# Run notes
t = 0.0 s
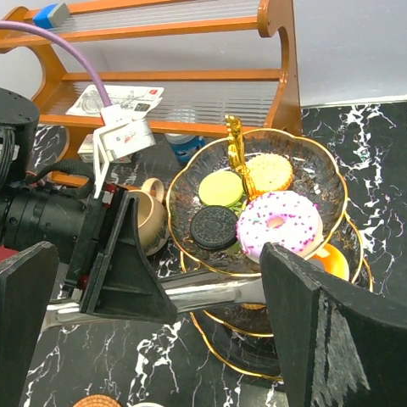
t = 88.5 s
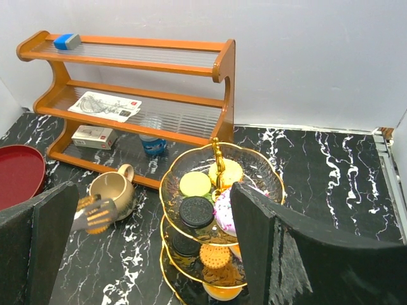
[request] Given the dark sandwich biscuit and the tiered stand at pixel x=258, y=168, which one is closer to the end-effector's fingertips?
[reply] The dark sandwich biscuit
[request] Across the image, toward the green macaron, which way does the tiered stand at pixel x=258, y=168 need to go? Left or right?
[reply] Left
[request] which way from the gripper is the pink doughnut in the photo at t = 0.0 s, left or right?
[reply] Right
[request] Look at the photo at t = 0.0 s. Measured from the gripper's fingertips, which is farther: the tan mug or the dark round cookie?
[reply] The tan mug
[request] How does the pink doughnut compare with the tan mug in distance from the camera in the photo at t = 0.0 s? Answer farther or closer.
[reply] Closer
